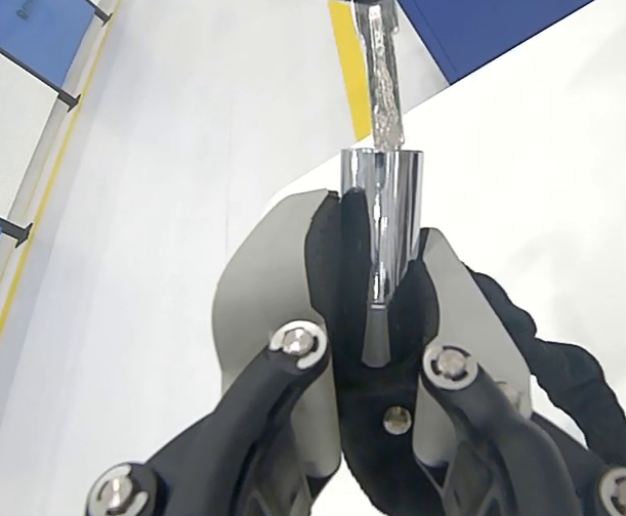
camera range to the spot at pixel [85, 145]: 3.437 meters.
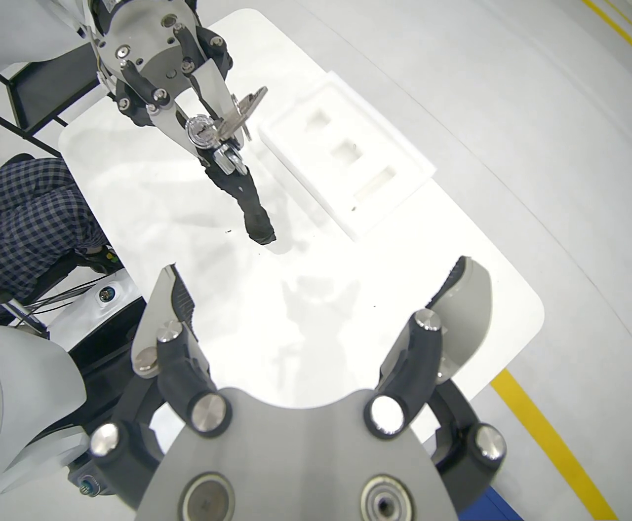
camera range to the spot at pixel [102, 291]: 0.690 meters.
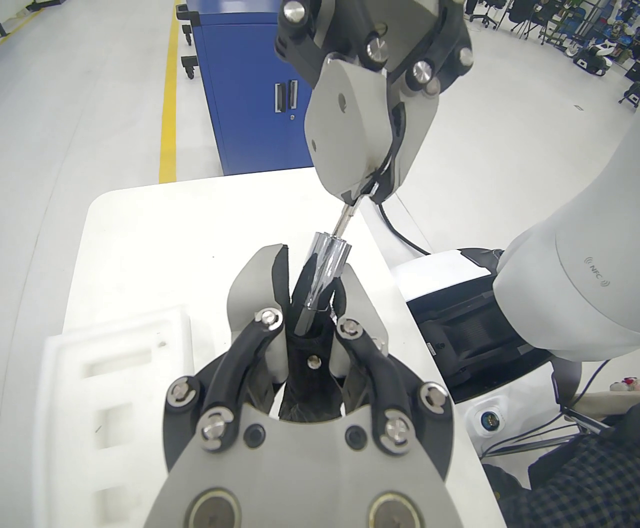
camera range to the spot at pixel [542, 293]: 0.343 meters.
